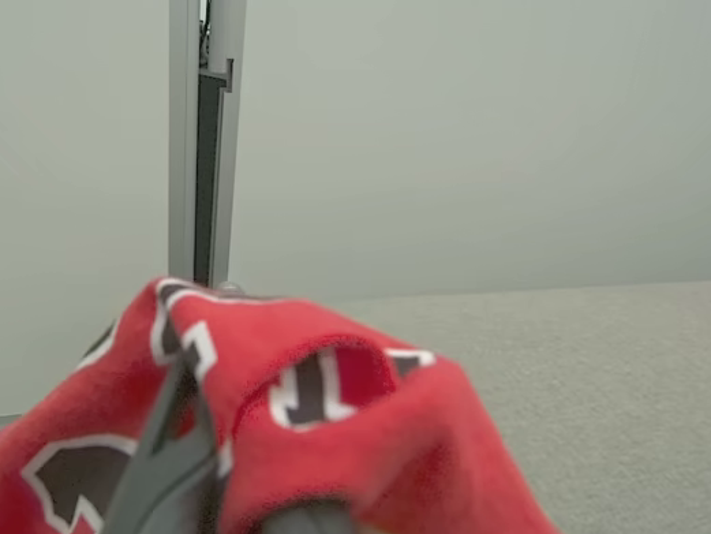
[request] how far away is the spot at pixel (96, 313) from the camera in this shot
Give it in inches. Reply in plain English.
[reply] 29.2 inches or so.
[request] how far away is the spot at pixel (568, 17) from the camera in this shot
Give it in inches. Reply in plain English.
[reply] 32.5 inches or so.
[request] how far away is the spot at pixel (38, 141) from the camera in this shot
Give it in inches. Reply in plain English.
[reply] 25.5 inches or so.
[request] how far away is the spot at pixel (63, 74) from the camera in this shot
Give it in inches. Reply in plain English.
[reply] 24.9 inches or so.
[request] how far away is the spot at pixel (213, 150) from the camera in this shot
Give it in inches. Reply in plain English.
[reply] 28.9 inches or so.
[request] how far away is the spot at pixel (103, 75) from the camera in this shot
Give it in inches. Reply in plain English.
[reply] 25.6 inches or so.
[request] Let me know the depth of the spot at pixel (66, 112). Give it in inches. Reply in plain English.
[reply] Approximately 25.5 inches.
[request] How far apart are the spot at pixel (96, 313) and the spot at pixel (63, 74) in real space, point to point? Give it in inches. Reply in plain English.
[reply] Looks like 10.5 inches.
